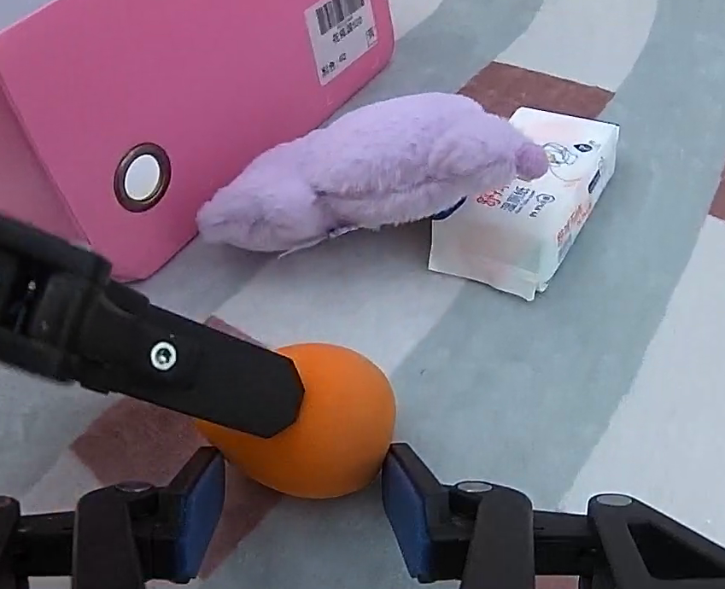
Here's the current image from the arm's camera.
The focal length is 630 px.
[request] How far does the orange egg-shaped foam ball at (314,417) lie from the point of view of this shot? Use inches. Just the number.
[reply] 5.2
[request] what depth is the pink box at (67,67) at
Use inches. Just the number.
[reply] 6.9
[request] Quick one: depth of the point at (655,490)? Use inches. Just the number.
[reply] 6.0
